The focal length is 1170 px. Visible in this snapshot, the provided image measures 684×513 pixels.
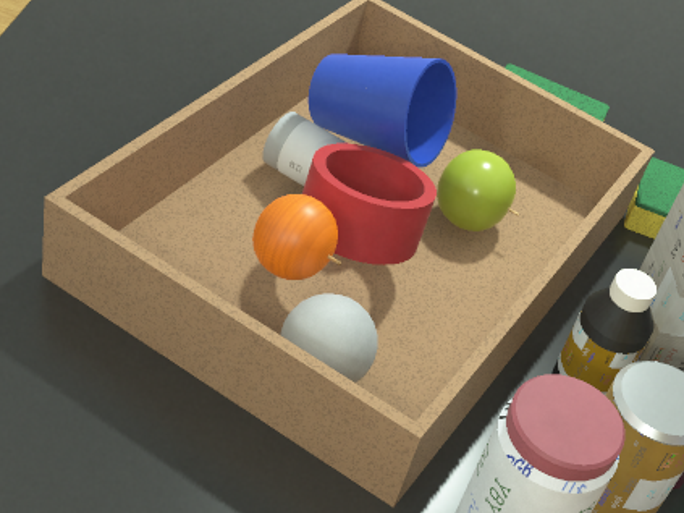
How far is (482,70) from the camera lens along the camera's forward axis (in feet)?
3.372

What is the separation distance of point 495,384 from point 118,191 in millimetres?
307

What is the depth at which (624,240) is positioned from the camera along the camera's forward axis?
1.007m

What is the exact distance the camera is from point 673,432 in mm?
691

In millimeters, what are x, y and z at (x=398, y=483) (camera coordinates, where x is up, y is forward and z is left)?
(-144, 747, -36)

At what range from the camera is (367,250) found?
0.840 m

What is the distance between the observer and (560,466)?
0.632m

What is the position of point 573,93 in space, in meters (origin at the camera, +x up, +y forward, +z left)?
(0.156, 1.105, -0.221)

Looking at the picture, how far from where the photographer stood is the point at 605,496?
2.414ft

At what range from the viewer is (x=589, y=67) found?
119.7cm

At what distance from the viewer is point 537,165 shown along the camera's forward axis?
1047mm
